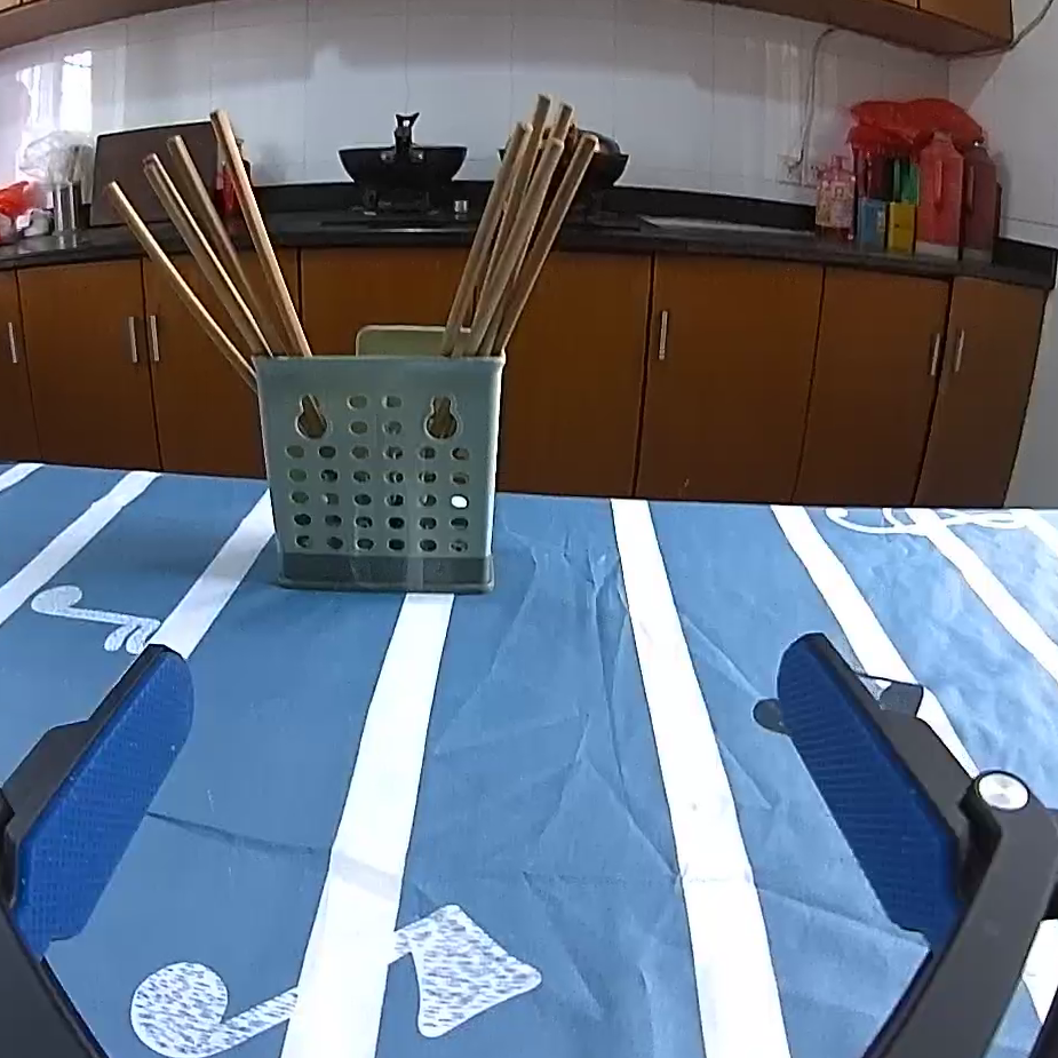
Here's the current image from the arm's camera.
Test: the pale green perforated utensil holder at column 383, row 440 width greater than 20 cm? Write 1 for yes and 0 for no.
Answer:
0
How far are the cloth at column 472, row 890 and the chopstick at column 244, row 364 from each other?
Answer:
Roughly 27.5 cm in a straight line.
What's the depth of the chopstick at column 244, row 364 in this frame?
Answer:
It's about 35.8 cm away.
